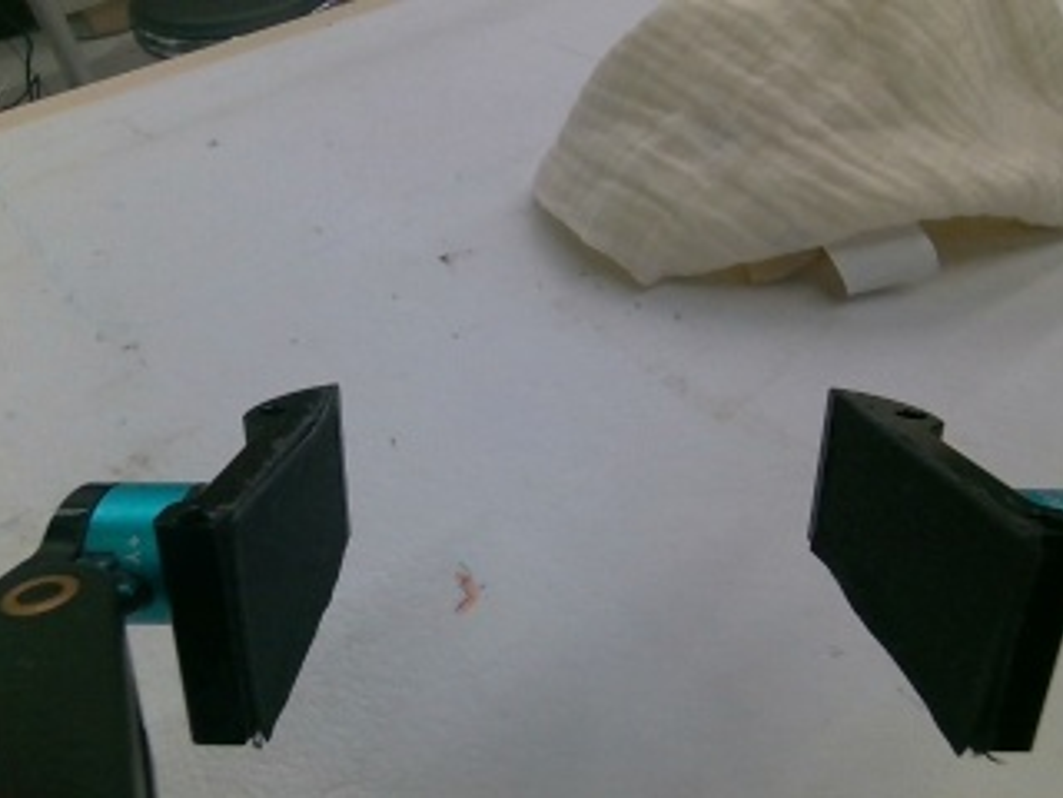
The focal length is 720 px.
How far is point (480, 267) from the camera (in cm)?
26.9
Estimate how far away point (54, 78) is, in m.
1.38
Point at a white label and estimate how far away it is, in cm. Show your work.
Location: (878, 261)
Edge pixels: (876, 235), (889, 287)
Span in the image = sqrt((889 - 876)**2 + (287 - 235)**2) = 54 px
Physical span ~ 1.8 cm
Depth = focal length * physical span / span in the image = 720 * 1.8 / 54 = 24.0 cm
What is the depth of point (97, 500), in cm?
8.1
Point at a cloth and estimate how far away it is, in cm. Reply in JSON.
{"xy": [838, 134], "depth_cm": 23.6}
